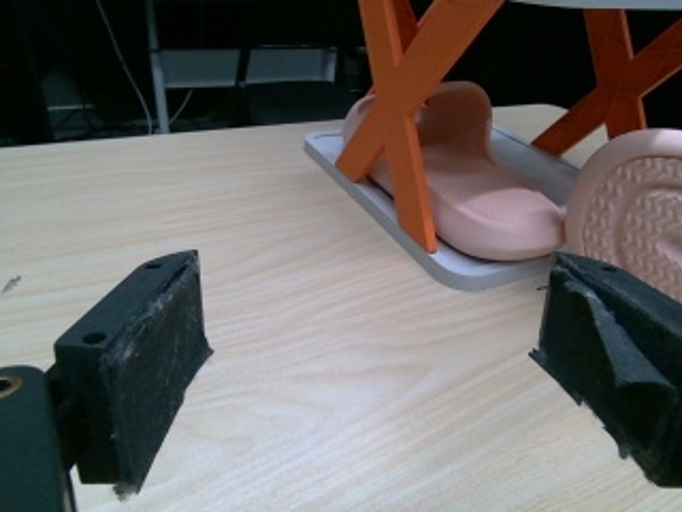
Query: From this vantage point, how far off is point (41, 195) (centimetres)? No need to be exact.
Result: ~35 centimetres.
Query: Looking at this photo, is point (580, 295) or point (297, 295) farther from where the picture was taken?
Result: Point (297, 295).
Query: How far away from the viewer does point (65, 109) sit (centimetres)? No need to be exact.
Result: ~204 centimetres.
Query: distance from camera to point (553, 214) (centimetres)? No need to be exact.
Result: ~31 centimetres.
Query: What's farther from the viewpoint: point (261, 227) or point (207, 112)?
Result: Point (207, 112).
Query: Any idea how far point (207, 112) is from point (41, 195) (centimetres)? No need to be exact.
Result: ~186 centimetres.
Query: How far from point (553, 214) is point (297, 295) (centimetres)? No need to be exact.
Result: ~18 centimetres.
